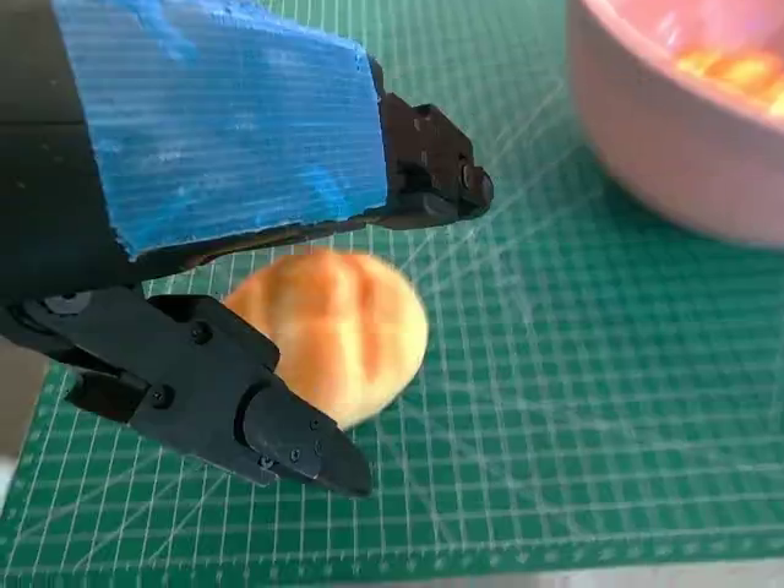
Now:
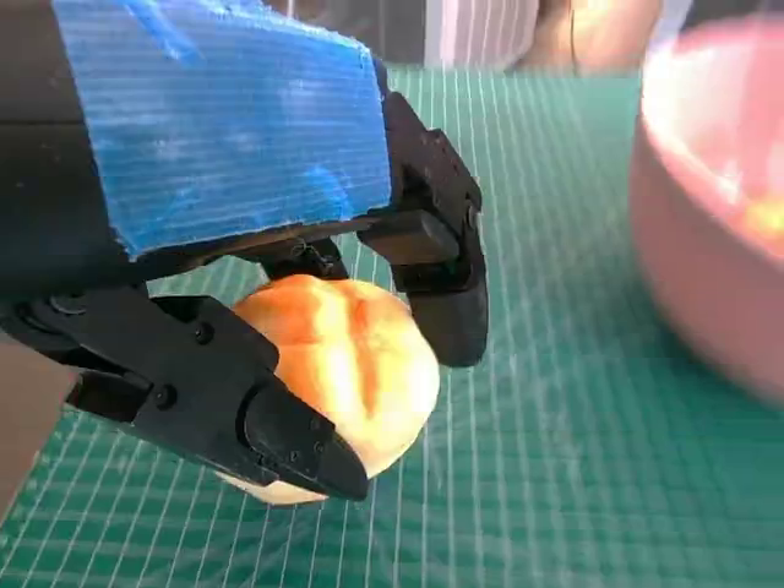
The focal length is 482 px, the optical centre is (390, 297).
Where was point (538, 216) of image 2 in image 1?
[489, 94]
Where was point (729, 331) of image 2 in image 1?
[659, 173]
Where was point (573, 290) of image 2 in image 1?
[525, 162]
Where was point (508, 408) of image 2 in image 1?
[468, 272]
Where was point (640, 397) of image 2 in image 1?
[587, 251]
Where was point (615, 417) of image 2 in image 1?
[565, 270]
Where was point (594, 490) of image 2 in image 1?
[547, 334]
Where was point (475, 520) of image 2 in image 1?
[443, 369]
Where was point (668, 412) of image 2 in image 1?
[612, 261]
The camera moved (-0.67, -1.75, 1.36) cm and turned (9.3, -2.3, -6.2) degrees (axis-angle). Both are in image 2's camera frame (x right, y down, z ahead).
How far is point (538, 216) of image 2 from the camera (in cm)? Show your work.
Match in image 1: (489, 94)
Lens distortion: small
Corrected for the turn = (489, 94) rotated by (-9.3, 2.3, 6.2) degrees = (520, 191)
Shift in y = 191 - 216 = -25 px
Pixels from centre = 191 - 297 = -106 px
Depth = (focal length × move down - pixels from centre × move ahead) / shift = (482 × (-1.75) - (-106) × 1.36) / (-25) = (-843.5 - (-144.16)) / (-25) = -699.34 / (-25) = 28.0 cm
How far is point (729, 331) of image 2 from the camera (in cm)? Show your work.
Match in image 1: (659, 173)
Lens distortion: small
Corrected for the turn = (659, 173) rotated by (-9.3, 2.3, 6.2) degrees = (686, 282)
Shift in y = 282 - 331 = -49 px
Pixels from centre = 282 - 297 = -15 px
Depth = (focal length × move down - pixels from centre × move ahead) / shift = (482 × (-1.75) - (-15) × 1.36) / (-49) = (-843.5 - (-20.4)) / (-49) = -823.1 / (-49) = 16.8 cm
